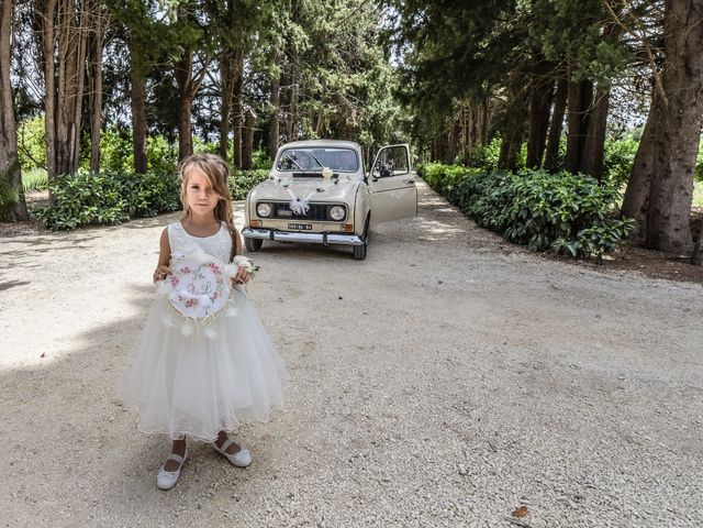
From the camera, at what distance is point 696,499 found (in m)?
2.23

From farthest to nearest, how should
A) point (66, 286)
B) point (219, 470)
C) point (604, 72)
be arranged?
point (604, 72) → point (66, 286) → point (219, 470)

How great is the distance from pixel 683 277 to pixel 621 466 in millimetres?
5363

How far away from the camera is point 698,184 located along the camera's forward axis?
1959 centimetres

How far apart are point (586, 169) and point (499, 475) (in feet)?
32.6

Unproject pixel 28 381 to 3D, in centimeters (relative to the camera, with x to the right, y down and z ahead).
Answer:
(-232, 84, 328)

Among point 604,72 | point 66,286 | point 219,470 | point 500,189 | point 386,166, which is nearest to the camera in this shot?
point 219,470

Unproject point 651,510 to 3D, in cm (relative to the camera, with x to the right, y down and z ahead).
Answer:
(142, 116, 216)

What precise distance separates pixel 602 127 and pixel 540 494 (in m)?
10.3

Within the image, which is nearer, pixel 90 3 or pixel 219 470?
pixel 219 470

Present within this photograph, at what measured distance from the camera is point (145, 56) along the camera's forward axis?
9.79 meters

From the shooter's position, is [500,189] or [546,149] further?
[546,149]

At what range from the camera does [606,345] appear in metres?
4.15

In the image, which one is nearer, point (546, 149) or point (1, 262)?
point (1, 262)

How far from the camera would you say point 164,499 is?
2193 millimetres

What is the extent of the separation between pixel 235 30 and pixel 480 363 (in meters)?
9.66

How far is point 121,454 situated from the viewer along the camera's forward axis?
2500mm

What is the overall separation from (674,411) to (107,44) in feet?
55.5

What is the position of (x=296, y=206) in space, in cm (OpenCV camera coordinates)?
(-84, -87, 691)

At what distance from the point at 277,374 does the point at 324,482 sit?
1.95 feet

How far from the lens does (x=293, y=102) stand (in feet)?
77.6

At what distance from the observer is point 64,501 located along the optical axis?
2.17m

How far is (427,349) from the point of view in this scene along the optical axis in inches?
158
